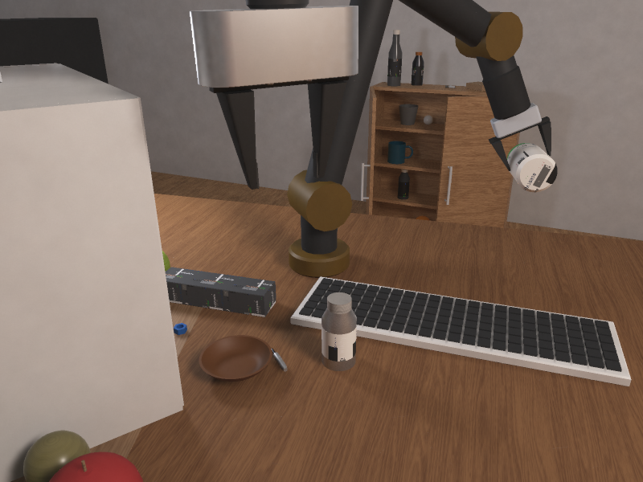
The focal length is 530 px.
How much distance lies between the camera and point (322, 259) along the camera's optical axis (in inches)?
34.33

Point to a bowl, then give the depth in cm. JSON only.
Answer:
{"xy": [235, 357], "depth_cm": 67.9}

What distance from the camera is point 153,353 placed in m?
0.551

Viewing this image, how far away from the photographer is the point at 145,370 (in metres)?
0.552

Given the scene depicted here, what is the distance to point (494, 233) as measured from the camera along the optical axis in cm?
105.5

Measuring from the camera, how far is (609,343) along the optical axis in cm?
68.4

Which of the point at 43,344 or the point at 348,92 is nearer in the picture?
the point at 43,344

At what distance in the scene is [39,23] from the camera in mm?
2163

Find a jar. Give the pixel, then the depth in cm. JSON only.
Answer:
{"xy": [531, 167], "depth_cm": 98.2}

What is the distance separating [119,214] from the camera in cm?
48.0

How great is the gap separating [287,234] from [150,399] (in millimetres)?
531

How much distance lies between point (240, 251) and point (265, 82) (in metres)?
0.605

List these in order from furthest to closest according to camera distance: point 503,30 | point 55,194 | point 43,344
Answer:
1. point 503,30
2. point 43,344
3. point 55,194

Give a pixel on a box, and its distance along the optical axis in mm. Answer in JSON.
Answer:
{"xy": [220, 292], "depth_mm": 777}

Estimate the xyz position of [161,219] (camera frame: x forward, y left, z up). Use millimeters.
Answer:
(1131, 345, 46)

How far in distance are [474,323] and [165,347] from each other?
1.357 ft

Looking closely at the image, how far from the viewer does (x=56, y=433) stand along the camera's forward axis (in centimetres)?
49.0

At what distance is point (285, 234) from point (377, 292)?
305mm

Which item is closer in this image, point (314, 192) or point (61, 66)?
point (61, 66)

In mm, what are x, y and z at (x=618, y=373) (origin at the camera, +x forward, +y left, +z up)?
(632, -357, -159)

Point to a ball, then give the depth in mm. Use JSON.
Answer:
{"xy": [52, 455], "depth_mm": 471}
